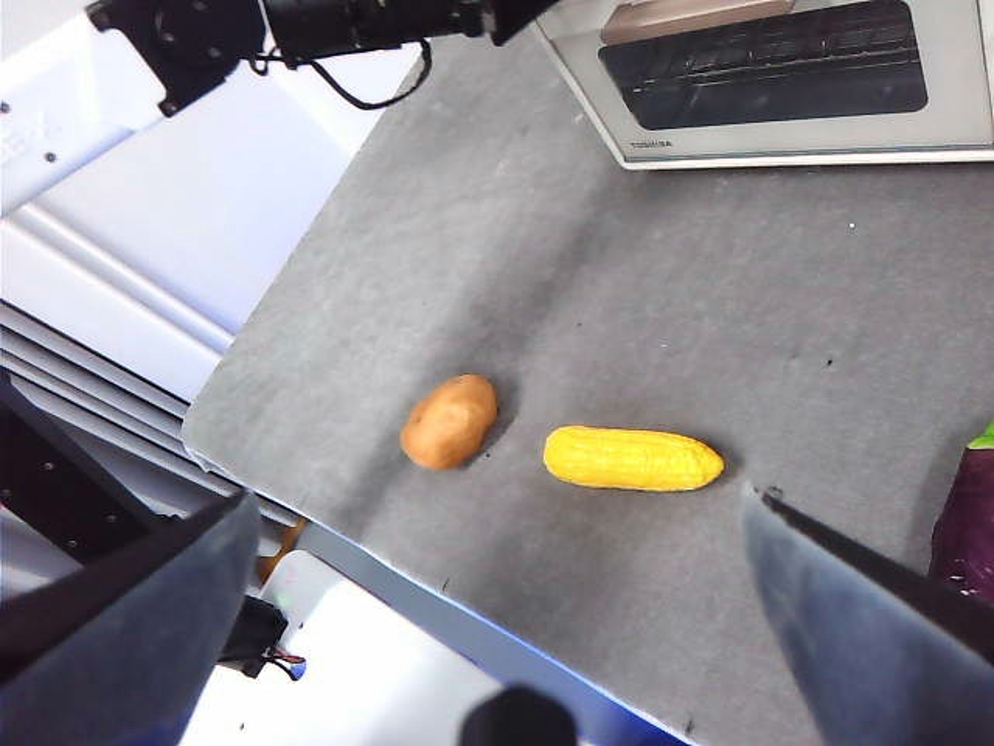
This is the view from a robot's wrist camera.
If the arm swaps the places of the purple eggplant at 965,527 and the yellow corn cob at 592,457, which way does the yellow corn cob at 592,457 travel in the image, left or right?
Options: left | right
right
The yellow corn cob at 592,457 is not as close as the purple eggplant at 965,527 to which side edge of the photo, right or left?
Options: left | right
right
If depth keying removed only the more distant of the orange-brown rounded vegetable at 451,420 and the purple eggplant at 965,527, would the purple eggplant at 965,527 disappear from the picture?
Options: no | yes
no
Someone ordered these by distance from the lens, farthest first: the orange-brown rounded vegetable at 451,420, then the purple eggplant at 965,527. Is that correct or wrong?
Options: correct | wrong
correct
